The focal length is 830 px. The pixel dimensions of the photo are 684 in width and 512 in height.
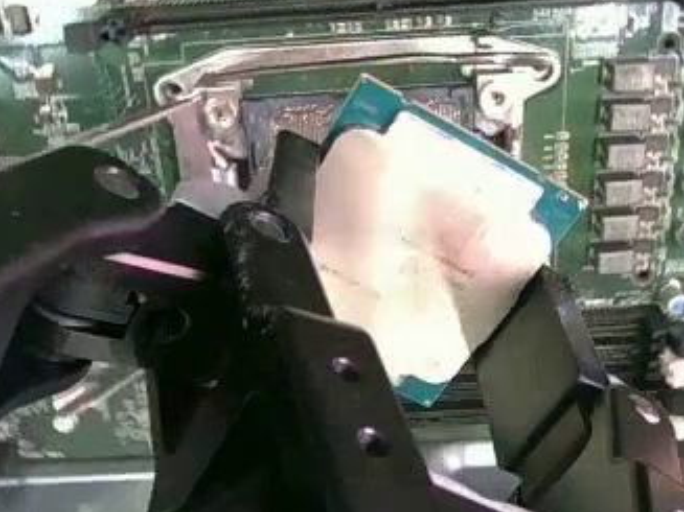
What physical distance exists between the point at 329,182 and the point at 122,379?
0.475 feet

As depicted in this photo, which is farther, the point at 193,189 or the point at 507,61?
the point at 507,61

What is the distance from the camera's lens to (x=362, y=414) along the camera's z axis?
8.1 centimetres

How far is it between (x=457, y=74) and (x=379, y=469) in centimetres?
15.4

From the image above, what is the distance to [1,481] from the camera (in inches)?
10.47

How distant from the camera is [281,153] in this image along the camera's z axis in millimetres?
137

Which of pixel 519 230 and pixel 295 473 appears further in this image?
pixel 519 230

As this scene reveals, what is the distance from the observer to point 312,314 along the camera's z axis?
0.096 metres

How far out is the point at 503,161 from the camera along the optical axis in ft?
0.458

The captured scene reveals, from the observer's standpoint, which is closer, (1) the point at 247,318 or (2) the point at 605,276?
(1) the point at 247,318

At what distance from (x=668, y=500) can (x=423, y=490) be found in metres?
0.038

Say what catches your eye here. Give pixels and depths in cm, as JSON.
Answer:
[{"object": "cpu", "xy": [436, 237], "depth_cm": 14.0}]

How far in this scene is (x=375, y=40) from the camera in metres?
0.208

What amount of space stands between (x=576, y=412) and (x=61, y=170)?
0.263 feet

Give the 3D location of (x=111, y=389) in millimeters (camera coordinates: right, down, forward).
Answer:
(-72, 42, 258)

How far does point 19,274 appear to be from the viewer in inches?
3.33

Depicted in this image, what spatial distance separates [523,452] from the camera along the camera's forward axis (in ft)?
0.432

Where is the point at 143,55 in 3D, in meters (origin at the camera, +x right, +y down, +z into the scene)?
(-0.050, -0.051, 0.212)
